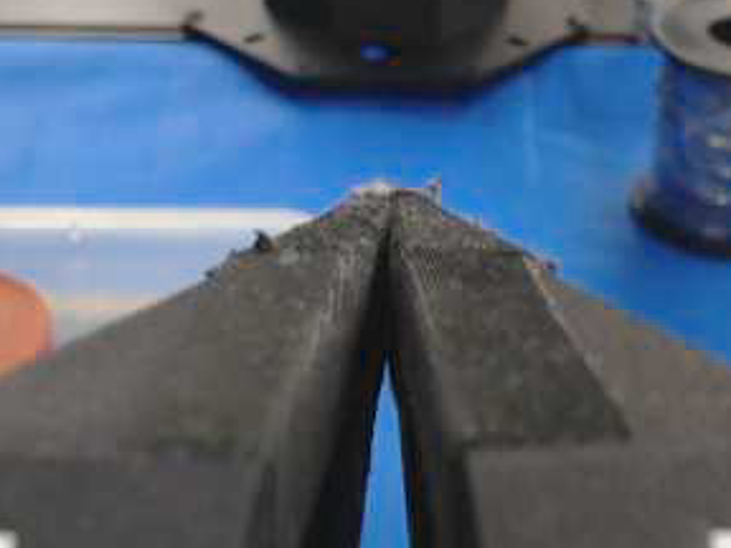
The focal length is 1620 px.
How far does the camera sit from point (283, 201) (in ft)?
2.106

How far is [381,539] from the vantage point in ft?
1.548

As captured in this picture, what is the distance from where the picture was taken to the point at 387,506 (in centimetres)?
48.4

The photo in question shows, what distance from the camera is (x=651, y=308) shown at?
585 mm

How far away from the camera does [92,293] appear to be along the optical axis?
1.758 ft
